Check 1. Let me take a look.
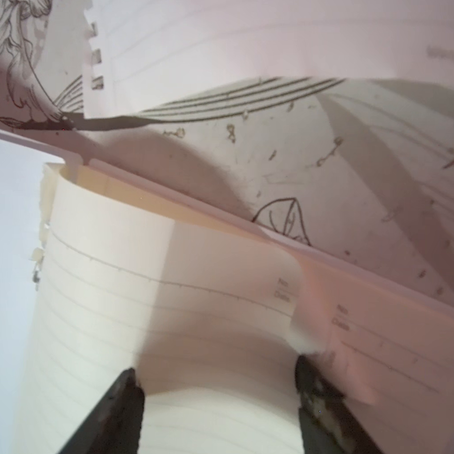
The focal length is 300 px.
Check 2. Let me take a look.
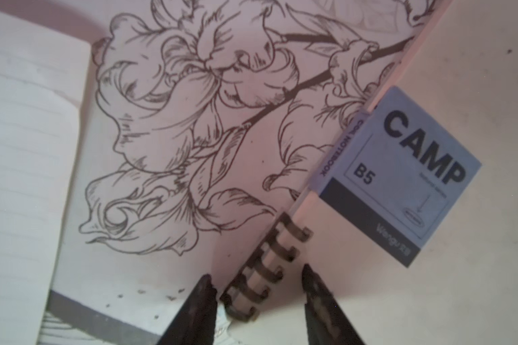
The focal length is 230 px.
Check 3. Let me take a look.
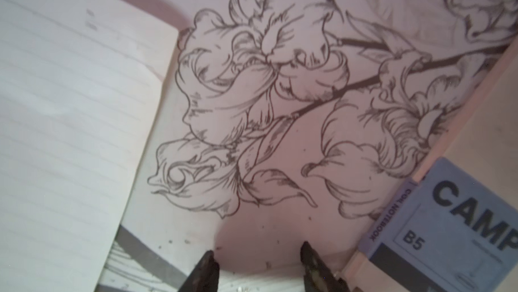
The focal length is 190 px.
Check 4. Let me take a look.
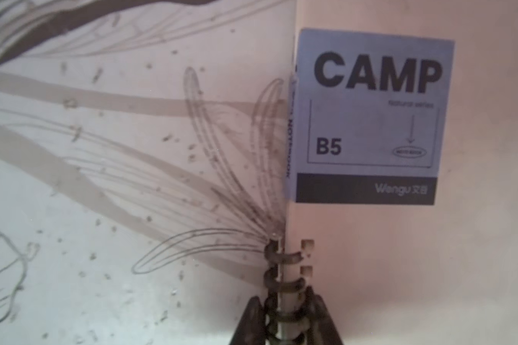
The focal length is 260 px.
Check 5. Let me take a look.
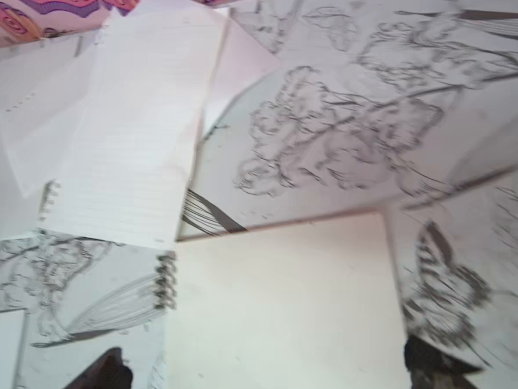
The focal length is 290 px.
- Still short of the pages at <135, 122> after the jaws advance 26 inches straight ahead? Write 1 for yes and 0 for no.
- 0
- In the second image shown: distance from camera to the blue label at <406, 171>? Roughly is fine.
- 4 inches
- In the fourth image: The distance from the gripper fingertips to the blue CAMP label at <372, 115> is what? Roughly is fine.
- 3 inches
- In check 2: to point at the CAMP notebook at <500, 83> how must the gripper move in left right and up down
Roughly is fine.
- 4 inches to the right / 3 inches up
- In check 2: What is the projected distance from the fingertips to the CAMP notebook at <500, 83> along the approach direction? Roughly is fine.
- 2 inches
